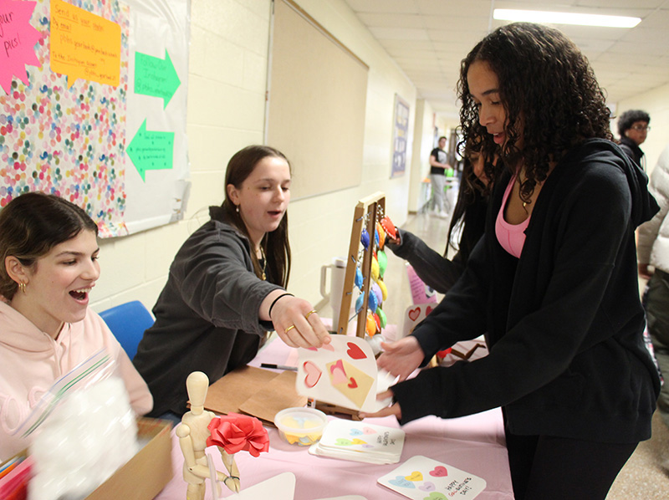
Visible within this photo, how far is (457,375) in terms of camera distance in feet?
3.56

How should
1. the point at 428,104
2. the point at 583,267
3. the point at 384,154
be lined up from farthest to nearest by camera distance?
the point at 428,104, the point at 384,154, the point at 583,267

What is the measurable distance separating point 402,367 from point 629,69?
25.6 ft

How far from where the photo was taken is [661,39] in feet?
18.0

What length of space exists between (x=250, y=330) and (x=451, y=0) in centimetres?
417

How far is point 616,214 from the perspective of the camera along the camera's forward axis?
997mm

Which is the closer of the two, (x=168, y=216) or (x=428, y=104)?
(x=168, y=216)

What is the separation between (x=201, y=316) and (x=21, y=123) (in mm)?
721

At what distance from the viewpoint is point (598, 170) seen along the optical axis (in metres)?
1.02

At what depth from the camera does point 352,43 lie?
5152 mm

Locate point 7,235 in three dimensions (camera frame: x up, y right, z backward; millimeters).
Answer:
(32, -717, -1180)

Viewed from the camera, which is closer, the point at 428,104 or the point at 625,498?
the point at 625,498

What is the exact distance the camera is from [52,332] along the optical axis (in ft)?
4.10

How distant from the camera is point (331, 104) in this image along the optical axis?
14.8ft

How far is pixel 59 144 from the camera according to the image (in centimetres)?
160

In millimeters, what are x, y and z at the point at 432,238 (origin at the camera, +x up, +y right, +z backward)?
(186, 1620, -8883)

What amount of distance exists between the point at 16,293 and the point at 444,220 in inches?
442

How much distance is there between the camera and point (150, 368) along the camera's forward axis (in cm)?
154

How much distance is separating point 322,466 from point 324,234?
3.75m

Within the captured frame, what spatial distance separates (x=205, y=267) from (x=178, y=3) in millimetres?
1331

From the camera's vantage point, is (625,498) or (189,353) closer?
(189,353)

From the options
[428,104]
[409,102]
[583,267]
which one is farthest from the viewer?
[428,104]

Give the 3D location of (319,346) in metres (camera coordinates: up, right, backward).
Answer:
(-0.19, -0.03, -1.06)
